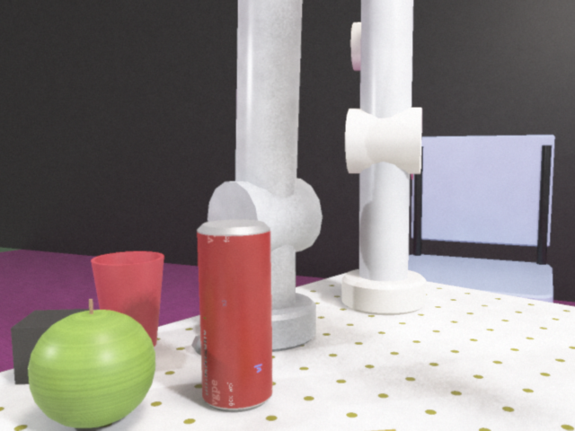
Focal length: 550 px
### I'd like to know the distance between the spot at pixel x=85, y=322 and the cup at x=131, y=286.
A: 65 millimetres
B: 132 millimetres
B

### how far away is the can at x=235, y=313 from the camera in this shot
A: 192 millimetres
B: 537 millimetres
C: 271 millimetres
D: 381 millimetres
D

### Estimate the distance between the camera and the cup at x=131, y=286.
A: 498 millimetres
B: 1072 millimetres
A

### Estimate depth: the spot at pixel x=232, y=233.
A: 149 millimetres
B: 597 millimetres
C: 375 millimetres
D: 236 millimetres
C

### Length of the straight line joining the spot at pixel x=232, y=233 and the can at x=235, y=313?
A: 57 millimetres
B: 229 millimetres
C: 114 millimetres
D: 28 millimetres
A

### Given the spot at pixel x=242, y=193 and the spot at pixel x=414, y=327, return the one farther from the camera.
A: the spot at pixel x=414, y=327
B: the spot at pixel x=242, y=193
A

